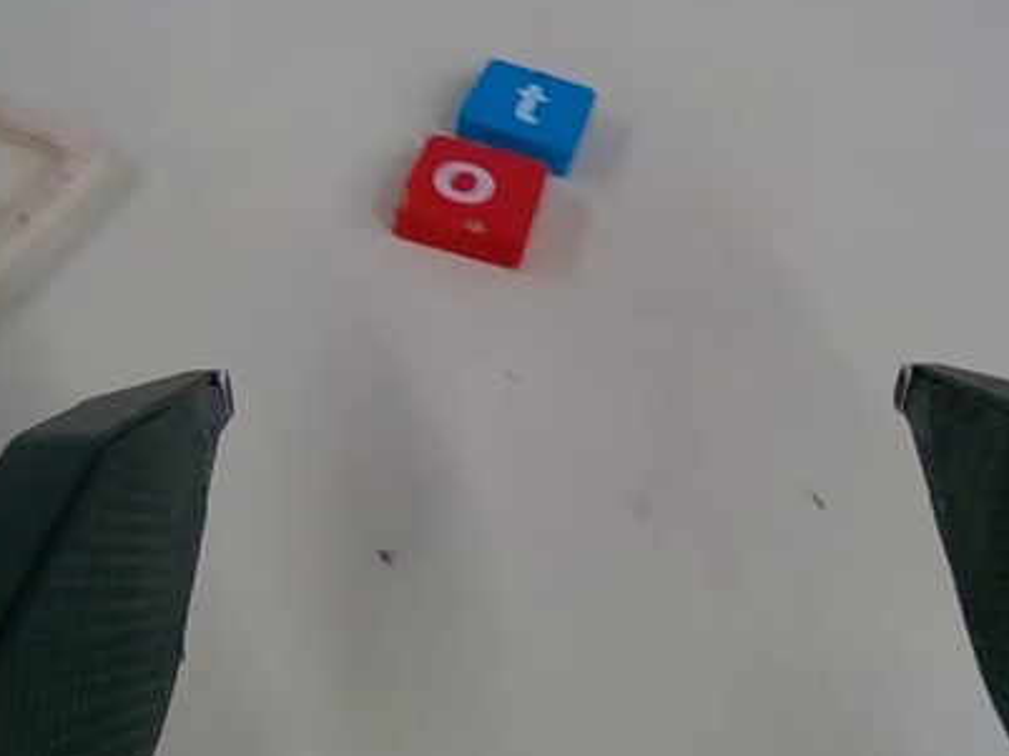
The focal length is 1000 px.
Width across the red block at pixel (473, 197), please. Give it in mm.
30 millimeters

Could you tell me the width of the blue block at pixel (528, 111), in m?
0.030 meters

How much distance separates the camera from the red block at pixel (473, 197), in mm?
234 millimeters

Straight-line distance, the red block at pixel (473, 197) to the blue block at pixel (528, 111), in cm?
3.6 centimeters

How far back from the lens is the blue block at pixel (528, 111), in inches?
10.1 inches

